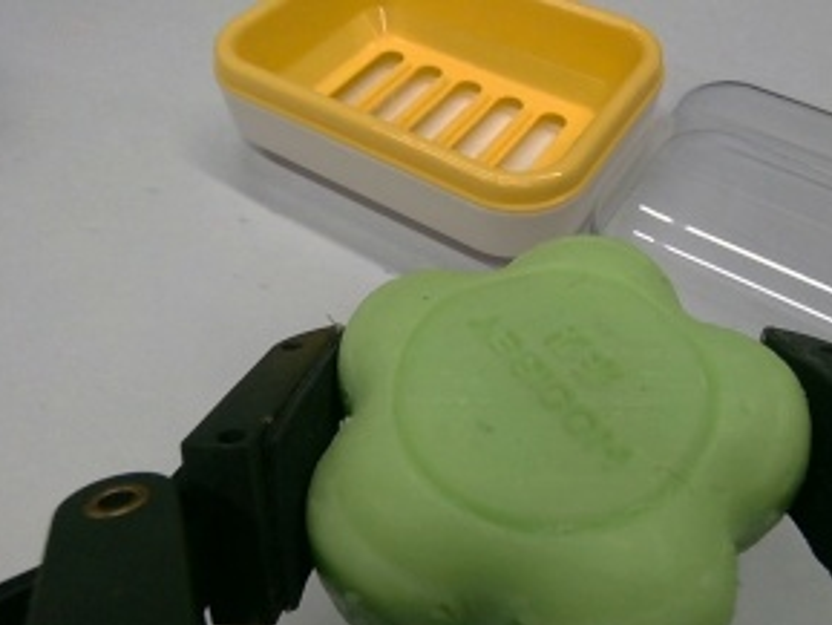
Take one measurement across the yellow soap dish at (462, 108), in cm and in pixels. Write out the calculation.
Real span ≈ 12.9 cm
Edge pixels: (240, 128), (640, 128)
Span in the image = 640 - 240 = 400 px
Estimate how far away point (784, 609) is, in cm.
14.3
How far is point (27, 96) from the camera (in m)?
0.237
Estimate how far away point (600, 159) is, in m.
0.179
